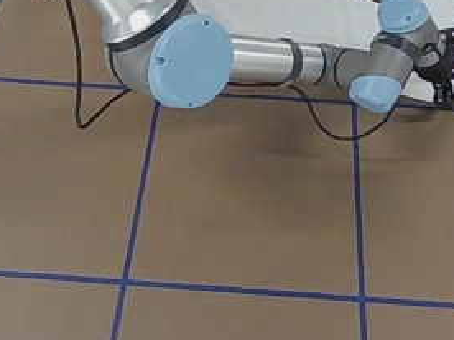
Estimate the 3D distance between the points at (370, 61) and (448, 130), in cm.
31.1
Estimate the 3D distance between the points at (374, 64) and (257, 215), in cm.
34.0
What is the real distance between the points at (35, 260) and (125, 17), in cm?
54.5
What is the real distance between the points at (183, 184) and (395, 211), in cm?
39.1
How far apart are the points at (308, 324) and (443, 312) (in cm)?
22.3
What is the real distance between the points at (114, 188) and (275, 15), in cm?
53.9
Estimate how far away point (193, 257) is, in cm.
105.0
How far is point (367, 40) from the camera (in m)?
1.32
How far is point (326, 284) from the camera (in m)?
1.02
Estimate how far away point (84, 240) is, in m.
1.06
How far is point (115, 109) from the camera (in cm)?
122.7
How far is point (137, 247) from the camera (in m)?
1.06
